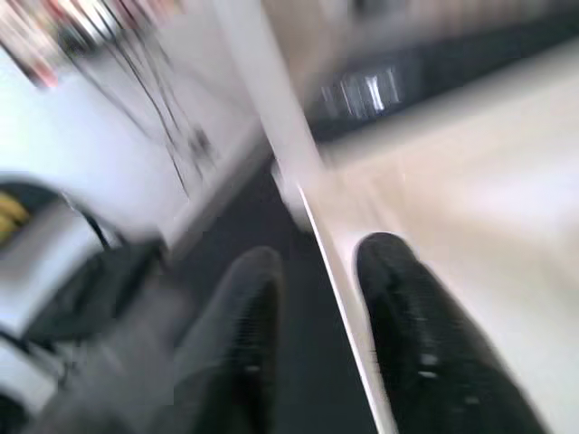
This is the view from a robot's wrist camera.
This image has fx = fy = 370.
Ranking the surface at column 410, row 318 and the surface at column 242, row 35 by depth, the farther comes out as the surface at column 242, row 35.
The distance separating the surface at column 101, row 307 and the surface at column 402, row 289 is roughly 990 mm.
Looking through the camera, the surface at column 319, row 178 is about 337 mm away.
The surface at column 402, row 289 has a depth from the camera of 71 mm.
The estimated depth of the surface at column 270, row 263 from the camera is 90 mm.
The depth of the surface at column 101, row 307 is 904 mm.
